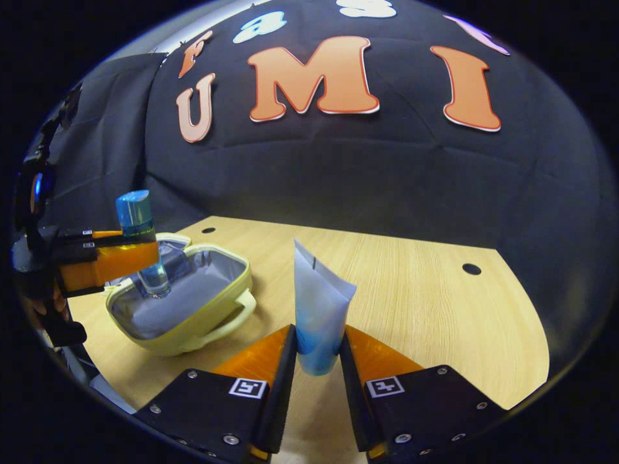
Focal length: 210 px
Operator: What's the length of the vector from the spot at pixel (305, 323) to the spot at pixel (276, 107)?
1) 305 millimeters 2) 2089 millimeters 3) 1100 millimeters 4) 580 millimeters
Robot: 4
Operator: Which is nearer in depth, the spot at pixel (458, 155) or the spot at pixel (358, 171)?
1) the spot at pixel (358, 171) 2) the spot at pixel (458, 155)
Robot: 2
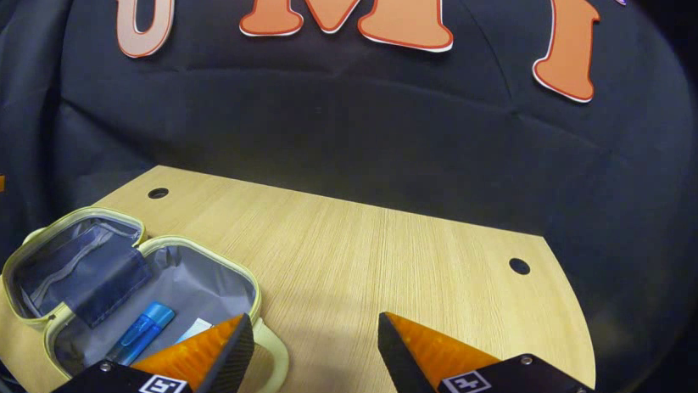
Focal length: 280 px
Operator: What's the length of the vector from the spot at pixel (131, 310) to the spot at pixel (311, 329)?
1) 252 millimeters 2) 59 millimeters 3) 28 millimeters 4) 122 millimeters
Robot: 1
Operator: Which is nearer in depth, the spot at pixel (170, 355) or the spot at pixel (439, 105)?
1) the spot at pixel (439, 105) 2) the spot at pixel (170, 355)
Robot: 2
